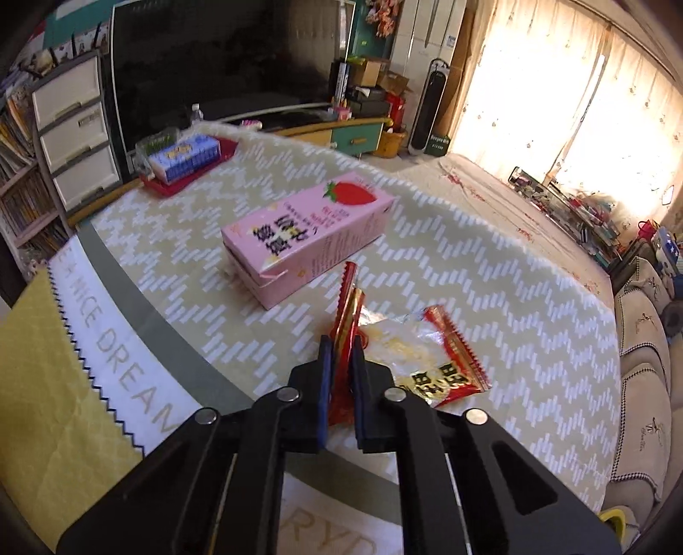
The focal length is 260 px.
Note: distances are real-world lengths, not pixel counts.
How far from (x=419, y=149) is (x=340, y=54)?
3.518ft

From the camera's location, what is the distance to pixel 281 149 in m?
0.263

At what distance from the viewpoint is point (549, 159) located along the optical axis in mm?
1594

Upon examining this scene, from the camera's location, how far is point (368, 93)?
4.866 feet

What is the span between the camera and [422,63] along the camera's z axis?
59.24 inches

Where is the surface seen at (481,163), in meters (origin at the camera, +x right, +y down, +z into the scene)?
(1.379, -1.125, 2.104)

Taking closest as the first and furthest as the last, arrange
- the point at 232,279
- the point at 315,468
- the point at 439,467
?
1. the point at 439,467
2. the point at 315,468
3. the point at 232,279

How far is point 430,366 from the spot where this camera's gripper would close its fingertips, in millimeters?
49

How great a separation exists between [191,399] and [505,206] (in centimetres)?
190.4

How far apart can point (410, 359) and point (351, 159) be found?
20.7cm

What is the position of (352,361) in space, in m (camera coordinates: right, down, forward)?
(0.005, 0.033, 0.103)

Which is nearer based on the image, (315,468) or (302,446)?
(302,446)

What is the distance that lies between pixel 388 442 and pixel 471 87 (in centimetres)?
280.2

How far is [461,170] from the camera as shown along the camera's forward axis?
68.65 inches

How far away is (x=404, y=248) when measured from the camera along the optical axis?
217mm

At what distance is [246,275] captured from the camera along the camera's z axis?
0.152 m

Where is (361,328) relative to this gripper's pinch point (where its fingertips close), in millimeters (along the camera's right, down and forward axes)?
(11, -10, 12)

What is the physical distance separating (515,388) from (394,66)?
7.918 ft

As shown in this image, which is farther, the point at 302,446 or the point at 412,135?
the point at 412,135

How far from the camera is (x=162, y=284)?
0.525ft

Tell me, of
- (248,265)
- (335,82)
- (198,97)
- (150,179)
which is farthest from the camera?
(335,82)

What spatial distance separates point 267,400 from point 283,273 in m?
0.086

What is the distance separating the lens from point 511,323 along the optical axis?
0.182m

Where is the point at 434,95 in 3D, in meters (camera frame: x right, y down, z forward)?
(0.761, -1.473, 1.623)

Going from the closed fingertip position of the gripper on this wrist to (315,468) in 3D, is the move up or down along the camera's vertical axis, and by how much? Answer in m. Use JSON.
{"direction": "down", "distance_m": 0.059}

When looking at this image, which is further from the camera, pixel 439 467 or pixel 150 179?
pixel 150 179

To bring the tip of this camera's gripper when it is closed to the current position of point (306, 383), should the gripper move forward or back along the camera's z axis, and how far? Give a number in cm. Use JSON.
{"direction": "back", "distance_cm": 4.3}
